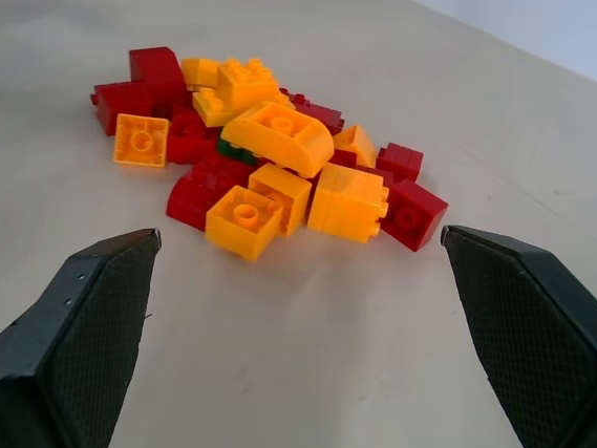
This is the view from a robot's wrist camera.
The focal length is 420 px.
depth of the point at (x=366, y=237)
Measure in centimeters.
About 23.9 cm
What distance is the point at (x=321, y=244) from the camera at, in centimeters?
About 23.5 cm
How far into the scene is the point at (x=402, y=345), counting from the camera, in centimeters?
About 19.9 cm
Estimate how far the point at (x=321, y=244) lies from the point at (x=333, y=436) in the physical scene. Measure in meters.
About 0.102 m
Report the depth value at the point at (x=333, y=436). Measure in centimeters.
About 16.2 cm
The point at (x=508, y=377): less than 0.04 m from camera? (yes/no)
No
